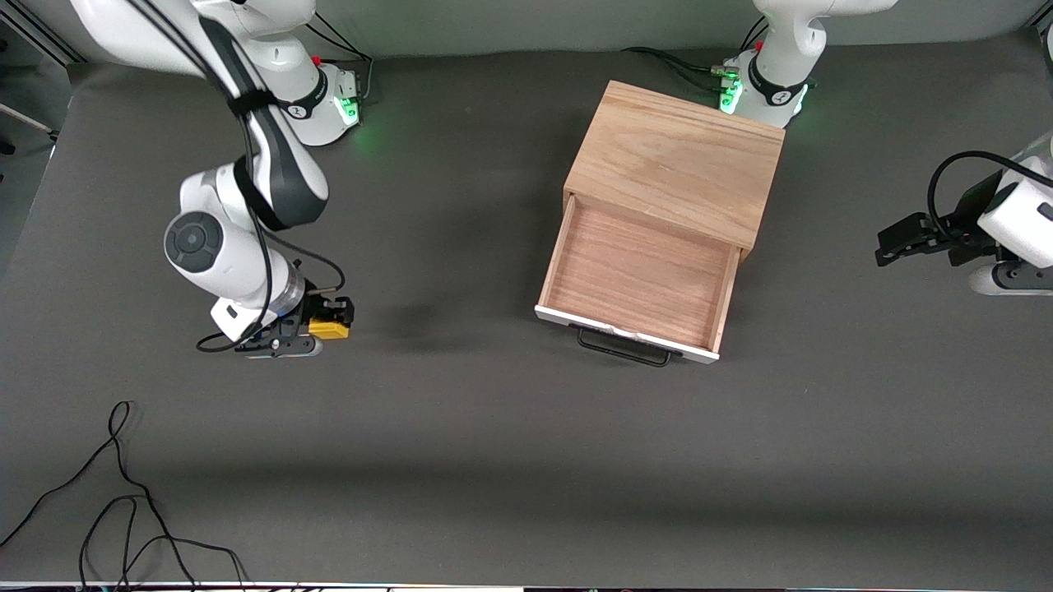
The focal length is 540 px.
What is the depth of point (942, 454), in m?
0.967
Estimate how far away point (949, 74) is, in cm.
126.0
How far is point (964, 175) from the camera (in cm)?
116.4
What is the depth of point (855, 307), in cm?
106.9
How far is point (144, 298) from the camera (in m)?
1.154
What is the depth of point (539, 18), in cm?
125.5
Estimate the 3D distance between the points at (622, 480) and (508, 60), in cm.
100.2
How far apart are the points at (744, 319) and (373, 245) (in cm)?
79.0
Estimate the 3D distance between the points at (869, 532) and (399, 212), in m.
1.094
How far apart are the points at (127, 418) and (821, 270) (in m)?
1.425
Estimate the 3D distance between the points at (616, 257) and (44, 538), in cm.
118.1
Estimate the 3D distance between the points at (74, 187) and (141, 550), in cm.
86.1
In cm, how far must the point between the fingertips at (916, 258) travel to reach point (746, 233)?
28.7
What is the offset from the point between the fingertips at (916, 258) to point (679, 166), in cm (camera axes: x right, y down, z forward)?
-19.7, -18.7, 31.4
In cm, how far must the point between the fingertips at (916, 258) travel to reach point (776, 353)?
43.0
